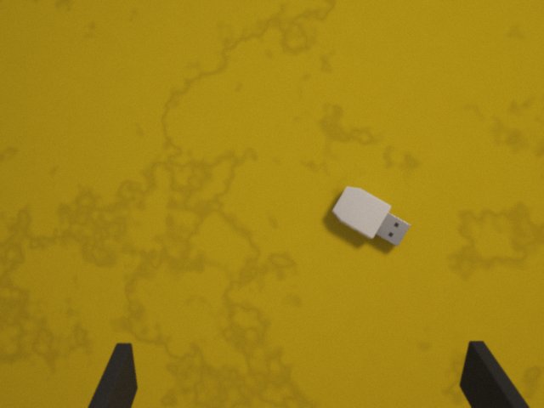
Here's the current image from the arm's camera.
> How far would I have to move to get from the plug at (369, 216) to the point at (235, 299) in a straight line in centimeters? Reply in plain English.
About 7.8 centimeters.
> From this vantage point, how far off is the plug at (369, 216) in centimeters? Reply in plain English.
I'd estimate 20.9 centimeters.
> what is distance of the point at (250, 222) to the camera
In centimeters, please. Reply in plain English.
About 22.5 centimeters from the camera.
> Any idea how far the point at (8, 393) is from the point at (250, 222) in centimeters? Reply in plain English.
15.8 centimeters
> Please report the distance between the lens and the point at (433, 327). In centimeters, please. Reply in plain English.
Around 20.8 centimeters.
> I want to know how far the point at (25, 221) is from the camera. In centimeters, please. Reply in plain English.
The depth is 24.2 centimeters.
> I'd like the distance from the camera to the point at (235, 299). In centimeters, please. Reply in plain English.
Looks like 22.2 centimeters.
